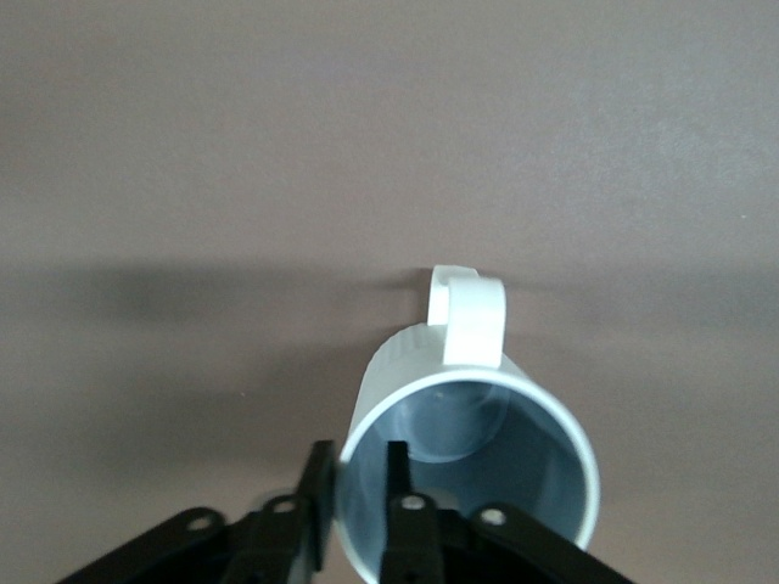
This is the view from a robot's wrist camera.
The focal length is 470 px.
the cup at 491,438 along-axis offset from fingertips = 6.1 cm
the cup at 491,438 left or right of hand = Right
